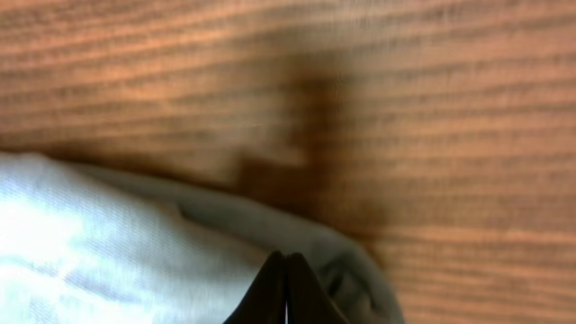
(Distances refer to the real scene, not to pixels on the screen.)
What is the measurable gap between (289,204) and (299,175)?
14 mm

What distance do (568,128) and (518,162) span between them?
20 mm

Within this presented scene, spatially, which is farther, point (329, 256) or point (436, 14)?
point (329, 256)

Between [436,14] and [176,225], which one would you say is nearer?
[436,14]

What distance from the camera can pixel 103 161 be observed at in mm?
127

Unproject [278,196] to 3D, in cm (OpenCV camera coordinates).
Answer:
(-0.3, 1.5, 12.6)

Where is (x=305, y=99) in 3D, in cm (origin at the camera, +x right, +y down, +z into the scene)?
(0.8, -2.4, 11.3)

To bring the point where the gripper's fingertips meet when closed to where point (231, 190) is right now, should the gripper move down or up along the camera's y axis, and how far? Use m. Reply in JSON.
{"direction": "up", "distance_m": 0.022}

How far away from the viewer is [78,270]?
0.14 m

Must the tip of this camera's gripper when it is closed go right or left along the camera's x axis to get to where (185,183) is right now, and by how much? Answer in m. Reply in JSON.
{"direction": "left", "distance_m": 0.043}

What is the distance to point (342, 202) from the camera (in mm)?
124

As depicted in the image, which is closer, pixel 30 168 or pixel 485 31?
pixel 485 31

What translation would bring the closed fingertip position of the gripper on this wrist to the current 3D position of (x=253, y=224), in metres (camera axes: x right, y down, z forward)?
(-0.014, -0.007, 0.034)

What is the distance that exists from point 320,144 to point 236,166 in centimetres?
3.7

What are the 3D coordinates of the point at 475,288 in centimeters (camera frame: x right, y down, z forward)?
(8.6, 5.8, 13.1)

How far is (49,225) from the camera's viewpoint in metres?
0.13

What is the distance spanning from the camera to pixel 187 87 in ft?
0.38

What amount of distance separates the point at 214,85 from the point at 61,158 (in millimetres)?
79

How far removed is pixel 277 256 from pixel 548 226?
0.384ft

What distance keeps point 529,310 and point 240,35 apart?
0.17 meters

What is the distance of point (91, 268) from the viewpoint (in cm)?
13.5

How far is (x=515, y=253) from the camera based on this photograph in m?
0.12

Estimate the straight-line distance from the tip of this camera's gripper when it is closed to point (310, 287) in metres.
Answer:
0.03

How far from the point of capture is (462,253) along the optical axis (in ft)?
0.42

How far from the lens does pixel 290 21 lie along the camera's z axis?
106 millimetres
